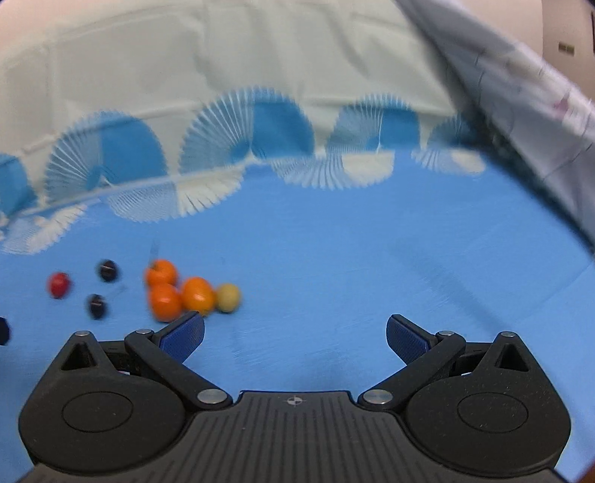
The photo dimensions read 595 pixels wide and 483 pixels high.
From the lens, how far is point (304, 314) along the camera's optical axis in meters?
0.251

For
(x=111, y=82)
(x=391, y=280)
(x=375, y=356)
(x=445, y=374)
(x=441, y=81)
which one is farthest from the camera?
(x=441, y=81)

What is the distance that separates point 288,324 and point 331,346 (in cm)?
4.4

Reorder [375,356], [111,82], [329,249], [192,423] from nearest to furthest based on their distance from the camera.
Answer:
[192,423]
[375,356]
[329,249]
[111,82]

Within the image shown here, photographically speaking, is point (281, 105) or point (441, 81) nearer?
point (281, 105)

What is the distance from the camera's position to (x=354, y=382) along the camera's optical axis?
0.638 feet

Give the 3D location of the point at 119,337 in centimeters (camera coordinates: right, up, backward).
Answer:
(-17.3, -9.2, -22.2)

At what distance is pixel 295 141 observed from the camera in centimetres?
52.7

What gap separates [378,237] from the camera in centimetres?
34.3

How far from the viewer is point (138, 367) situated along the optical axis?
0.240 ft

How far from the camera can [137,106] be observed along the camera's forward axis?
405mm

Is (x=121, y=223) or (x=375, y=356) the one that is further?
(x=121, y=223)

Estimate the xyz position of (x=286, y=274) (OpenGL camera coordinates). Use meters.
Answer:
(-0.011, -0.034, -0.295)

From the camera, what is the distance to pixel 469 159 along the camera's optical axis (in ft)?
1.899

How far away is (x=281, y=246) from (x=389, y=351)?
0.174 meters

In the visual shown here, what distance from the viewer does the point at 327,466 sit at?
0.119 feet

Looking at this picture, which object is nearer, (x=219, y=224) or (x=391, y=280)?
(x=391, y=280)

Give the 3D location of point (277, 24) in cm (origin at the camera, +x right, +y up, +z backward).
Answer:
(-3.8, 41.9, -42.3)

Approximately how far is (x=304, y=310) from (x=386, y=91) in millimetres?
524

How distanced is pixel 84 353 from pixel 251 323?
7.07 inches

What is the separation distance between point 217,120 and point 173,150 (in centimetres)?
9.7

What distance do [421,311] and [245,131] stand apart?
0.424m

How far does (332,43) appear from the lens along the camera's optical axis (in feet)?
1.535
